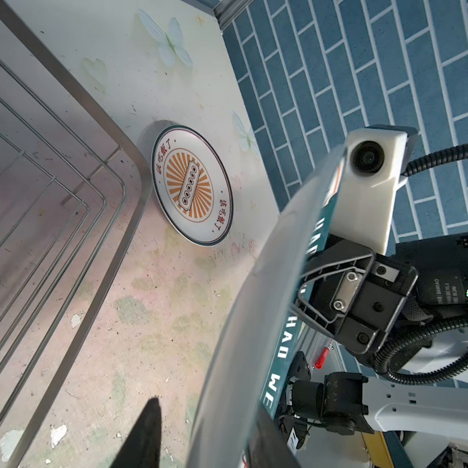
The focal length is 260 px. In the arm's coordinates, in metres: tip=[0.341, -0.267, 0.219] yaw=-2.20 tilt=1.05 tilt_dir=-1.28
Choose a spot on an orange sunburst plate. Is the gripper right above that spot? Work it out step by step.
Orange sunburst plate: pixel (190, 186)
Going straight down, the gripper lands at: (25, 372)
Error right in the picture: about 0.179 m
Error up in the picture: about 0.238 m
Picture right, in the arm's axes = (cos(yaw), sin(yaw)) = (cos(-2.20), sin(-2.20)) = (-0.589, -0.808)
Picture up, in the arm's axes = (-sin(yaw), cos(yaw)) = (0.808, -0.589)
Move = error right * picture right + error up * picture up = 0.179 * (-0.589, -0.808) + 0.238 * (0.808, -0.589) = (0.087, -0.285) m
New position = tip + move = (0.341, -0.267) + (0.087, -0.285) = (0.428, -0.552) m
Distance to move = sqrt(0.087^2 + (-0.285)^2) = 0.298 m
Lined up (within 0.02 m)? 0.298 >= 0.02, so no
